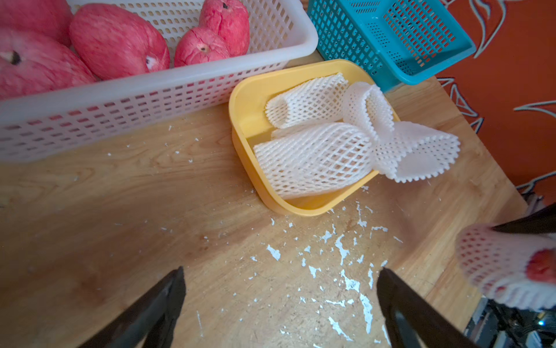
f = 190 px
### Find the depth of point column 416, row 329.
0.069 m

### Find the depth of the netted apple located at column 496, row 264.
0.192 m

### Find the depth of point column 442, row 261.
0.314 m

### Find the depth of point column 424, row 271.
0.295 m

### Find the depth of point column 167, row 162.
0.222 m

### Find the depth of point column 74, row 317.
0.157 m

